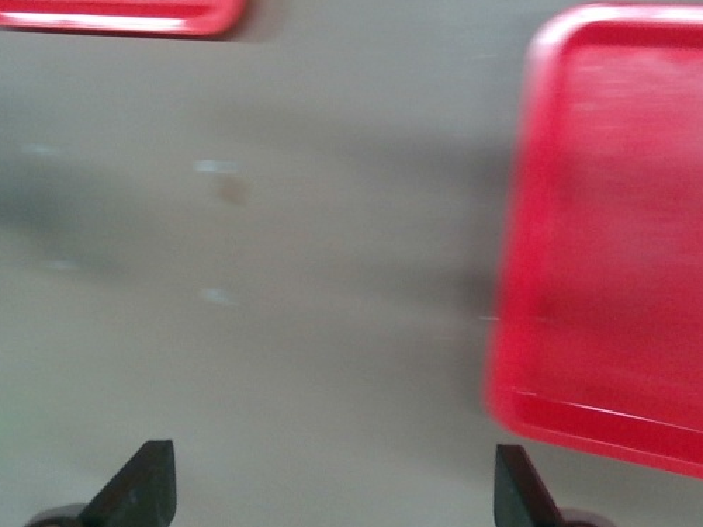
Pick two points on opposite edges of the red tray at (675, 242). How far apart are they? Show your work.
Actual span ≈ 33.5 cm
Edge pixels: (654, 4), (654, 467)
Apparent span = 467 - 4 = 463 px
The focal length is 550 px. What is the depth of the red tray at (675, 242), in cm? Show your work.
Distance from the camera = focal length * actual span / apparent span = 550 * 33.5 / 463 = 39.8 cm
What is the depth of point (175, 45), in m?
0.480
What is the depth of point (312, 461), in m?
0.576
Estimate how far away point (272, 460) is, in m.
0.595
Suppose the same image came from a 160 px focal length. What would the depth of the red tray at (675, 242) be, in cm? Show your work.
Distance from the camera = focal length * actual span / apparent span = 160 * 33.5 / 463 = 11.6 cm
